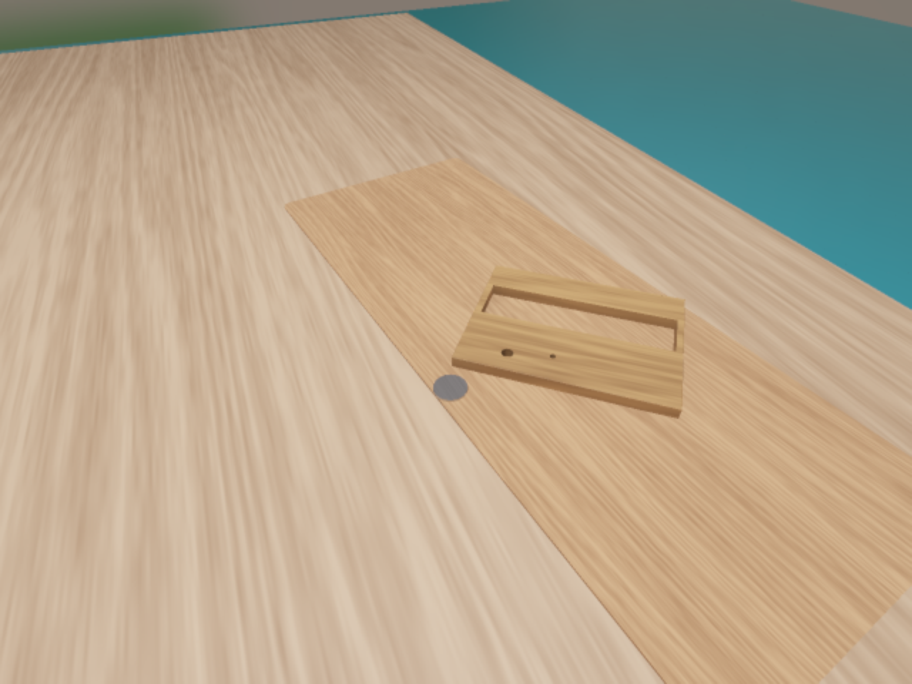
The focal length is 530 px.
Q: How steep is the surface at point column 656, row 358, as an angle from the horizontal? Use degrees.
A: 0 degrees
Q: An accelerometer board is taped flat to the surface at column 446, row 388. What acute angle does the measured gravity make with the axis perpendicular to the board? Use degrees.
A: 0 degrees
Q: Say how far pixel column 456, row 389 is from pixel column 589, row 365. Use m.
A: 0.092 m
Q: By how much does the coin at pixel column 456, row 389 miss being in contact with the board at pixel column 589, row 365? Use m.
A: 0.009 m
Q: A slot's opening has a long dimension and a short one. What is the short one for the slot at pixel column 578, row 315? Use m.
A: 0.036 m
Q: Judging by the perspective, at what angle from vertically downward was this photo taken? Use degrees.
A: 47 degrees
